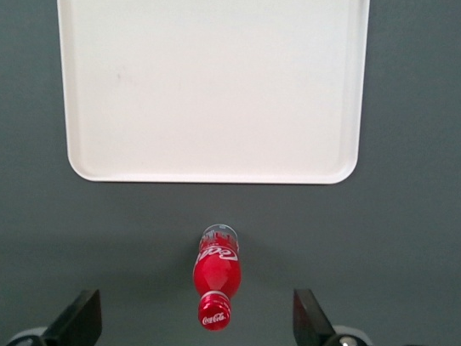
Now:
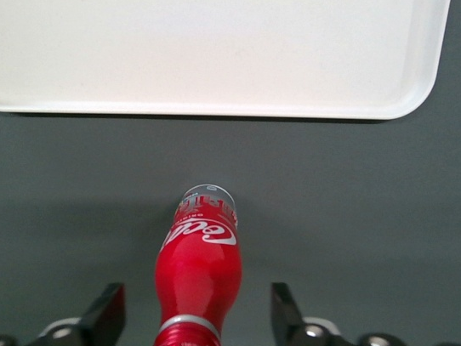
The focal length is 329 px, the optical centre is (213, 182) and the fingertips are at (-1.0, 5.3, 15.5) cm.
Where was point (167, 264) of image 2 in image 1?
[201, 269]
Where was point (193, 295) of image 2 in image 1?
[216, 282]
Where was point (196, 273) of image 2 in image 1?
[217, 273]
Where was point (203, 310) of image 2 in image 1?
[220, 290]
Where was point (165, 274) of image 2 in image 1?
[200, 274]
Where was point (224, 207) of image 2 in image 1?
[231, 239]
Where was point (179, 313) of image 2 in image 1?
[210, 289]
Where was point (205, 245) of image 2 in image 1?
[220, 260]
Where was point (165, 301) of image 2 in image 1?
[201, 287]
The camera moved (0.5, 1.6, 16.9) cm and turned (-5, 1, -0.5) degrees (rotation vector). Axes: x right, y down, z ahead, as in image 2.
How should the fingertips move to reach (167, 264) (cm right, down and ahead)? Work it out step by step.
Same point in image 1: (201, 269)
Lens distortion: small
With the camera's turn undone = (201, 269) rotated by (5, -1, 0.5) degrees = (195, 239)
Shift in x = 195 − 167 = 28 px
Pixels from centre = 195 − 213 = -18 px
Depth = (focal length × move right − pixels from centre × move ahead) ÷ shift = (329 × 0.5 − (-18) × 16.9) ÷ 28 = (164.5 − (-304.2)) ÷ 28 = 468.7 ÷ 28 = 16.7 cm
Right of the camera = (x − centre x) × depth ÷ focal length = (167 − 213) × 16.7 ÷ 329 = -2.3 cm
Down from the camera = (y − centre y) × depth ÷ focal length = (264 − 182) × 16.7 ÷ 329 = 4.2 cm
Offset = (right, down, depth) − fingertips = (-2.3, 4.2, 16.7) − (-1.0, 5.3, 15.5) = (-1.3, -1.1, 1.2) cm
Is that point where the fingertips would close? maybe
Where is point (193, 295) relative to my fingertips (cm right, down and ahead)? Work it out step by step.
Same point in image 1: (216, 282)
Lens distortion: small
With the camera's turn undone = (216, 282) rotated by (5, -1, 0.5) degrees = (210, 251)
Shift in y = 251 − 295 = -44 px
Pixels from centre = 251 − 182 = 69 px
Depth = (focal length × move down − pixels from centre × move ahead) ÷ shift = (329 × 1.6 − 69 × 16.9) ÷ (-44) = (526.4 − 1166.1) ÷ (-44) = -639.7 ÷ (-44) = 14.5 cm
Right of the camera = (x − centre x) × depth ÷ focal length = (193 − 213) × 14.5 ÷ 329 = -0.9 cm
Down from the camera = (y − centre y) × depth ÷ focal length = (295 − 182) × 14.5 ÷ 329 = 5.0 cm
Offset = (right, down, depth) − fingertips = (-0.9, 5.0, 14.5) − (-1.0, 5.3, 15.5) = (0.1, -0.3, -1.0) cm
Is that point where the fingertips would close? yes
